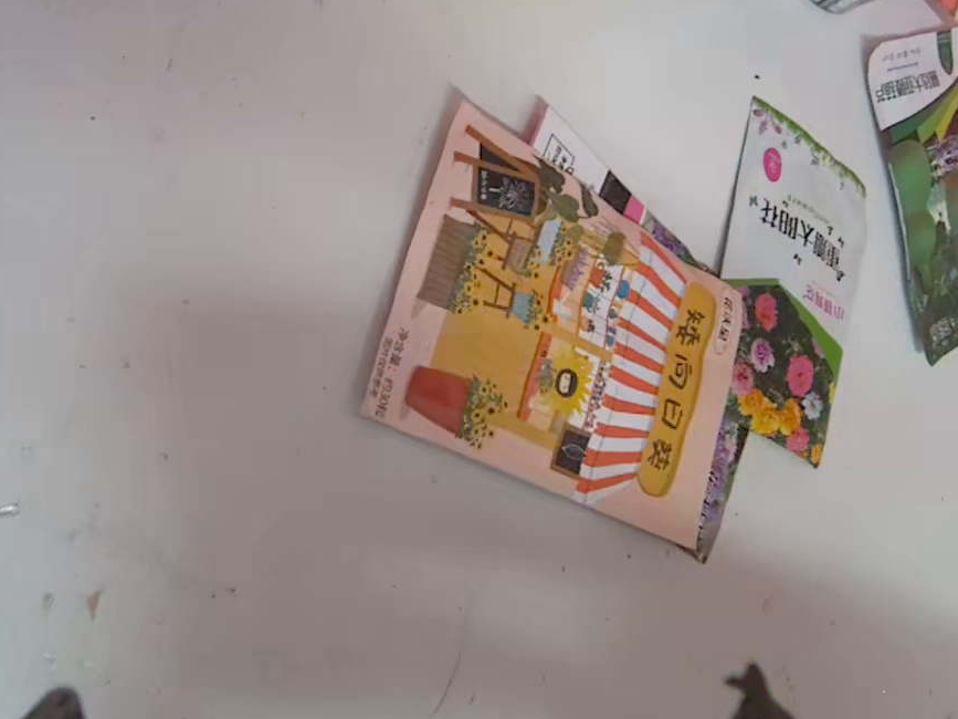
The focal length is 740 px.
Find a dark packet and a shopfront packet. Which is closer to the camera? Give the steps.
Dark packet: at (938, 204), depth ≈ 44.1 cm
Shopfront packet: at (551, 339), depth ≈ 29.4 cm
Comparison: 29.4 < 44.1
Answer: shopfront packet
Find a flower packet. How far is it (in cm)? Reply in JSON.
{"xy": [792, 268], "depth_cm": 37.6}
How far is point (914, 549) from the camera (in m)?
0.421
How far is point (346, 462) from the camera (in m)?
0.253
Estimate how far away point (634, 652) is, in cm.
31.4
